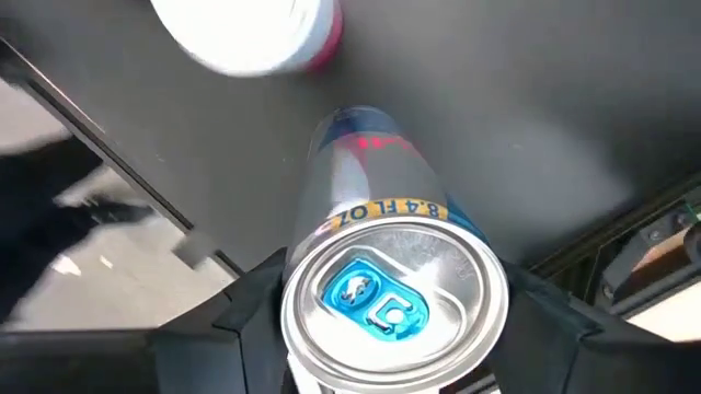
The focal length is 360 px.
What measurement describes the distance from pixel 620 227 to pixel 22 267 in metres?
1.121

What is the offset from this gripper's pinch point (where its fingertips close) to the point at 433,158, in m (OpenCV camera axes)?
(0.052, -0.051, 0.159)

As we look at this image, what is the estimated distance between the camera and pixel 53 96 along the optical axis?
268 millimetres

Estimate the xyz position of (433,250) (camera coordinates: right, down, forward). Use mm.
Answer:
(19, 11, 81)

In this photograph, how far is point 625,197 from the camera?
10.59 inches

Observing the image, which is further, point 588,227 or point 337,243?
point 588,227

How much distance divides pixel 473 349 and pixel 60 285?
5.638ft

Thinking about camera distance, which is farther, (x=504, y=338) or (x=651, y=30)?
(x=651, y=30)

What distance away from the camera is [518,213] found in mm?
280

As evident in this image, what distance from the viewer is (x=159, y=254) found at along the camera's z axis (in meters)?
1.249

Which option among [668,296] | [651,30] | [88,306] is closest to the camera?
[651,30]

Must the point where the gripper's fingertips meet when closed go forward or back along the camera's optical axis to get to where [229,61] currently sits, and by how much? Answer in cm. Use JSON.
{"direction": "forward", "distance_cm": 3.0}

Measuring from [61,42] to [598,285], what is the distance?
0.423 metres

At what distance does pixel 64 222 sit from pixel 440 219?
1208 mm

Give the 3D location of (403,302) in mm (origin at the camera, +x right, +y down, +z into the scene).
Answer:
(12, 24, 83)

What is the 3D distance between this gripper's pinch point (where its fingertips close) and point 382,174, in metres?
0.028

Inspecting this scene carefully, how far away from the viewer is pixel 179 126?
10.72 inches

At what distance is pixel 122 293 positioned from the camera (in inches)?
52.45

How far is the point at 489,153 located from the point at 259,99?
0.176 metres

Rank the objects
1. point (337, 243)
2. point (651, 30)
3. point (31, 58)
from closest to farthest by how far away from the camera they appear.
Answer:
point (337, 243)
point (651, 30)
point (31, 58)

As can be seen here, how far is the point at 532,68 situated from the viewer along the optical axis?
0.790ft

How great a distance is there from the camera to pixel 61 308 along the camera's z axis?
4.521 ft

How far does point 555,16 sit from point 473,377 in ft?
1.019

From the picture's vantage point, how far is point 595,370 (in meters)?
0.054

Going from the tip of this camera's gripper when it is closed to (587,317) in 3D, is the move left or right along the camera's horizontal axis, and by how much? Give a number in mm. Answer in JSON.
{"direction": "right", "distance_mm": 33}

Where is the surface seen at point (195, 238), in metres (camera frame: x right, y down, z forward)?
(-0.135, 0.033, 0.308)

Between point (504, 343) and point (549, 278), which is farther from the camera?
point (549, 278)
